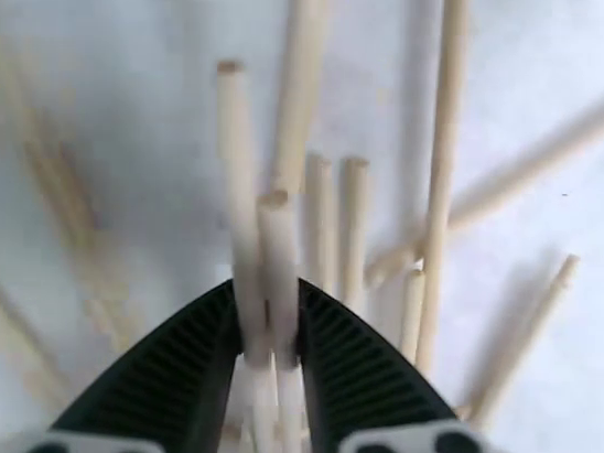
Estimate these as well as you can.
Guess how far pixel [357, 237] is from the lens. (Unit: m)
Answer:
0.139 m
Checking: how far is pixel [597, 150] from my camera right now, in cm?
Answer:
13.1 cm
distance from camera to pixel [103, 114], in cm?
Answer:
12.0 cm
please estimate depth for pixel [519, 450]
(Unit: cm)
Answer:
19.9 cm
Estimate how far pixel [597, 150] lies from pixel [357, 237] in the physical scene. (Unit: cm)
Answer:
6.4 cm
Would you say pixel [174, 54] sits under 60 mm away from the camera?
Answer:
no
